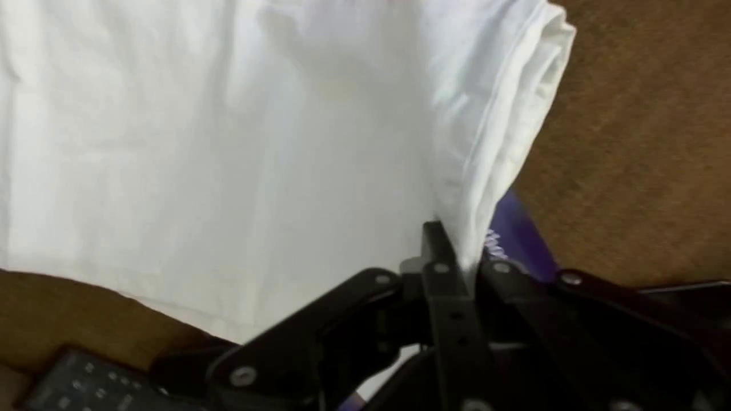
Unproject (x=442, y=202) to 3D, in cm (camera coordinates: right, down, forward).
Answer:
(2.7, -0.2, 15.4)

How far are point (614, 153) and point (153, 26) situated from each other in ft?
0.916

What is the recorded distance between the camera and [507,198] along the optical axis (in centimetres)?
27.5

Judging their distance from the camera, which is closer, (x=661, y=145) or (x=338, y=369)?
(x=338, y=369)

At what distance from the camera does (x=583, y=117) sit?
26.4 cm

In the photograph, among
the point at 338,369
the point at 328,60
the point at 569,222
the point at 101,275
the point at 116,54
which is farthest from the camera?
the point at 569,222

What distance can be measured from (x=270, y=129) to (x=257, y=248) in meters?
0.071

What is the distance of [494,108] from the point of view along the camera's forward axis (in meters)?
0.143

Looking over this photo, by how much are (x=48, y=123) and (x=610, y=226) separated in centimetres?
34.7

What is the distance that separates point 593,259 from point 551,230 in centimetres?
3.8

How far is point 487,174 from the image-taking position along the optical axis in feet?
0.480

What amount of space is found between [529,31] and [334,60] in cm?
8.8

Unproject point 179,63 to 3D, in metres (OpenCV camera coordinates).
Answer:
(-0.098, -0.075, 0.219)

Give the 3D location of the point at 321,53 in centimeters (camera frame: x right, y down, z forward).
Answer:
(-2.2, -7.3, 19.7)

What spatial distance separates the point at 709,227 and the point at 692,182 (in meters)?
0.036

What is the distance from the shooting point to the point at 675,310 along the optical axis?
0.350 ft

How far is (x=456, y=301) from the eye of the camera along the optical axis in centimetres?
10.2

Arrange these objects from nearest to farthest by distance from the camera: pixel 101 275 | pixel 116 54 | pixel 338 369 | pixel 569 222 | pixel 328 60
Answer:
pixel 338 369 → pixel 328 60 → pixel 116 54 → pixel 101 275 → pixel 569 222

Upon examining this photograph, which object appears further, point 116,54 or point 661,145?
point 661,145

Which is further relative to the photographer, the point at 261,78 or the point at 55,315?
the point at 55,315

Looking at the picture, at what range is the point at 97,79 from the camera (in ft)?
0.737

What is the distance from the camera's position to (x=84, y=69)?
0.223m

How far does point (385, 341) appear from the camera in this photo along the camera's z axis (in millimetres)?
123
